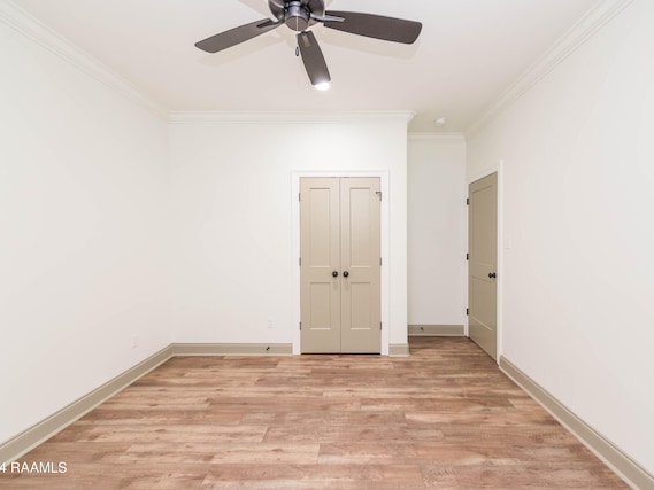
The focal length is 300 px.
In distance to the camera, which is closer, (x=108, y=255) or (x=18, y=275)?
(x=18, y=275)

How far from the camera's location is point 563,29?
2018 millimetres

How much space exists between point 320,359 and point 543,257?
7.84ft

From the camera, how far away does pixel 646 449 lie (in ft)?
5.20

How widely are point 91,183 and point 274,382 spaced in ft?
7.71

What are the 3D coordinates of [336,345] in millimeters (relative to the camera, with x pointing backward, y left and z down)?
(-3529, -111, 1177)

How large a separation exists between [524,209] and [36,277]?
3835 mm

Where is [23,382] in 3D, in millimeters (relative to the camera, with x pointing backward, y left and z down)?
(-1987, 1947, 887)

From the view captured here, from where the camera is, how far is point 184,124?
11.6 feet

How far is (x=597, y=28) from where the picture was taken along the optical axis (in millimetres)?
1874

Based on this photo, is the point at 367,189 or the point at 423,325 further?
the point at 423,325

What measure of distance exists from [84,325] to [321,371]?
82.3 inches

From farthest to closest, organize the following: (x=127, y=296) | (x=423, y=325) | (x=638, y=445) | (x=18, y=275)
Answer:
(x=423, y=325), (x=127, y=296), (x=18, y=275), (x=638, y=445)

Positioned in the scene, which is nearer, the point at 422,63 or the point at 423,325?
the point at 422,63

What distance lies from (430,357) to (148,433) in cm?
272

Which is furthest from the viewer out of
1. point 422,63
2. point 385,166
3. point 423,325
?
point 423,325

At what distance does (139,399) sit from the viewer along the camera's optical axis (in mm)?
2629

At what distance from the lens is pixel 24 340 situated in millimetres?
1996

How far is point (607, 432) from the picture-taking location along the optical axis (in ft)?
6.00

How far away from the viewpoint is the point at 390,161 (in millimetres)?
3441

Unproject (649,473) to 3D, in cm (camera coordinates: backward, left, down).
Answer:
(-156, -170, 120)

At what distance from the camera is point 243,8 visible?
1878mm

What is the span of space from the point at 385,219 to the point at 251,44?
6.90ft
